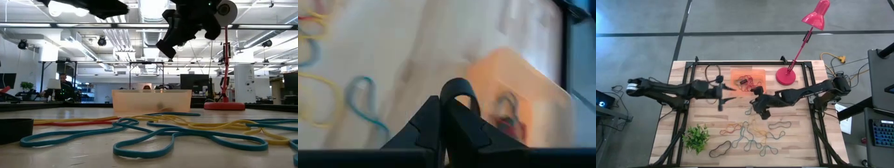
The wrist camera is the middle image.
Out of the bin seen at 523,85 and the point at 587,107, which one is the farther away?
point at 587,107
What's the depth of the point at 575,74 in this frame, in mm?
2496
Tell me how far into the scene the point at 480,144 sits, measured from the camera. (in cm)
6.5
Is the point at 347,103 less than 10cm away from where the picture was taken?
no
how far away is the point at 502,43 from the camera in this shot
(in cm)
40.2
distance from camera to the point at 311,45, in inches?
8.2
